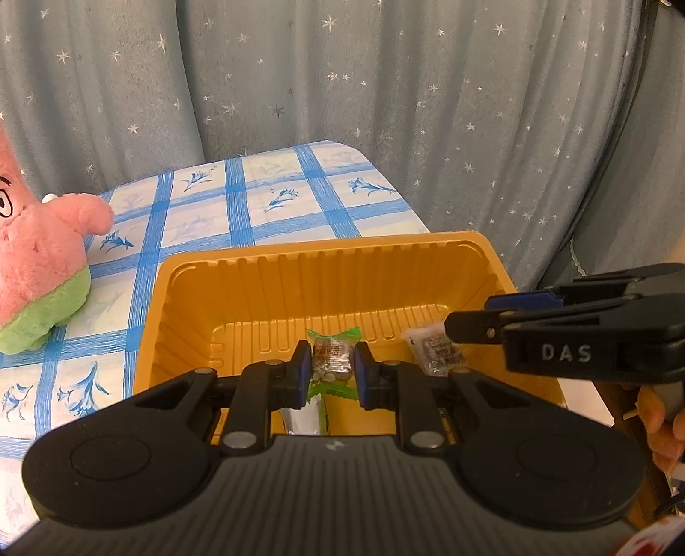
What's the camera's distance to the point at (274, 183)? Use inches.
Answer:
roughly 17.3 inches
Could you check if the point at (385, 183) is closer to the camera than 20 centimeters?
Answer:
no
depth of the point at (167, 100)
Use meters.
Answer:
roughly 0.389 meters
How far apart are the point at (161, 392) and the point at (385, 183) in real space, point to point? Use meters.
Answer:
roughly 0.413 meters
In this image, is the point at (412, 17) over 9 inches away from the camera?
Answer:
yes
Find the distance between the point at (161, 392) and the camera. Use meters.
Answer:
roughly 0.077 meters
